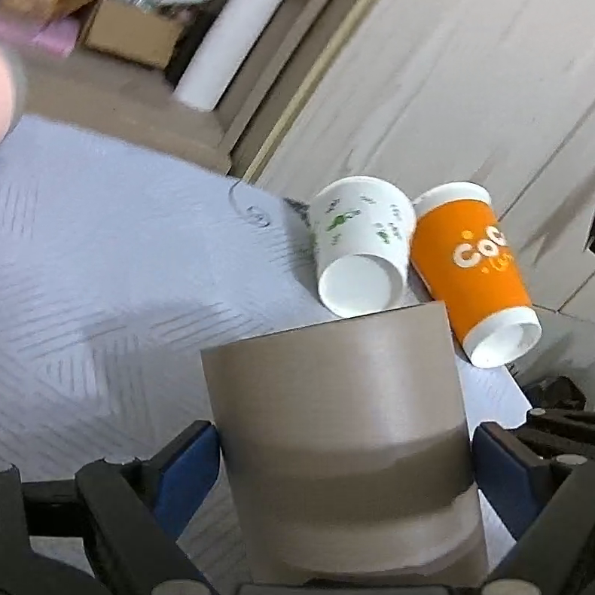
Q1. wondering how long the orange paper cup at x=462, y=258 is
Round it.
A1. It's about 0.15 m long.

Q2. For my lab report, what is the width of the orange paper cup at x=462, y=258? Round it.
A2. I'd say 0.07 m.

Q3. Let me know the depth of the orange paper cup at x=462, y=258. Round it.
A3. It's 0.42 m away.

